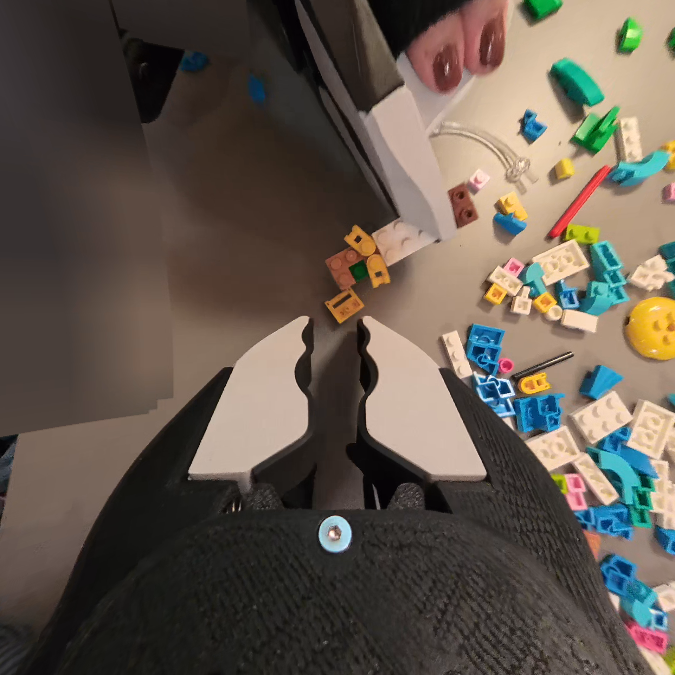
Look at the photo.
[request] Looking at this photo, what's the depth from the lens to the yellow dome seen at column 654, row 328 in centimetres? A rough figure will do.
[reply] 14
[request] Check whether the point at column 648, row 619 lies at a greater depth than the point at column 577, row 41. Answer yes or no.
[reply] No
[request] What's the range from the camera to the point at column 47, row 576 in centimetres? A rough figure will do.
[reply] 15
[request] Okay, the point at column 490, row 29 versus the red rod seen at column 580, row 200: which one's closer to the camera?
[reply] point at column 490, row 29
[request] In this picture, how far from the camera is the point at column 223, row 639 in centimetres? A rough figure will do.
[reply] 4
